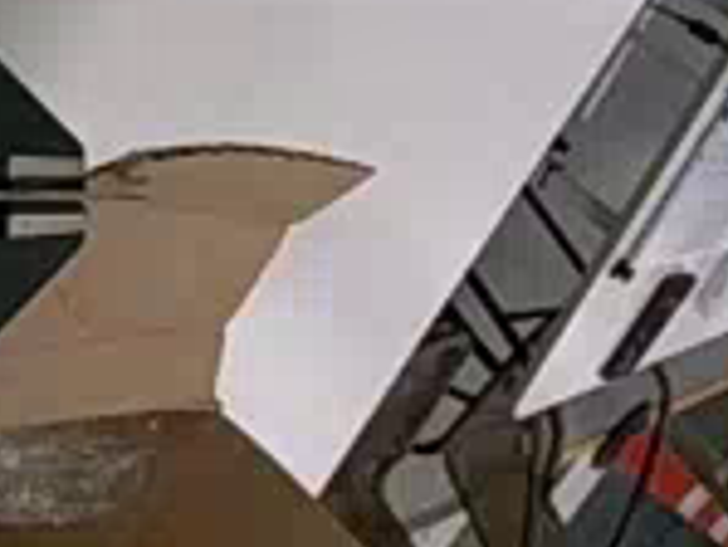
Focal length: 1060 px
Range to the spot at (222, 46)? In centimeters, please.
roughly 34.4 centimeters
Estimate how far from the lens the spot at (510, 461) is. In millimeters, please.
roughly 2146 millimeters
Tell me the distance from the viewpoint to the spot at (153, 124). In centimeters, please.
roughly 35.1 centimeters
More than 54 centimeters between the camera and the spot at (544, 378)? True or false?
true
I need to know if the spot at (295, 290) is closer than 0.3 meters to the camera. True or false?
false
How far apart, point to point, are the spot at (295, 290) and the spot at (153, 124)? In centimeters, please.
roughly 13.4 centimeters
